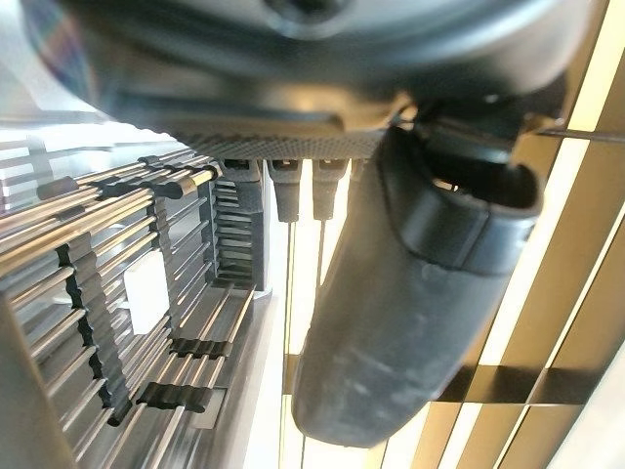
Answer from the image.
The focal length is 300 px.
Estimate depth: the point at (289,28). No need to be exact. about 4 centimeters
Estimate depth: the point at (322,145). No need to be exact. about 7 centimeters
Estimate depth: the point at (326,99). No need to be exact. about 5 centimeters
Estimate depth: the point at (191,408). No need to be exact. about 27 centimeters
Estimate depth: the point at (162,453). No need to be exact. about 24 centimeters
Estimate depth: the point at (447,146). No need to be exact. about 5 centimeters
